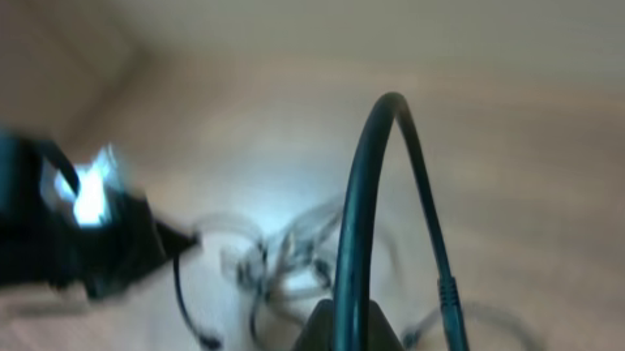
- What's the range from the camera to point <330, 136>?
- about 0.629 m
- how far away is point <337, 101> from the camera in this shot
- about 0.661 m
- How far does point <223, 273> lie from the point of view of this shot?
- about 0.576 m
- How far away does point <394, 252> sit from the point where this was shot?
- about 0.498 m
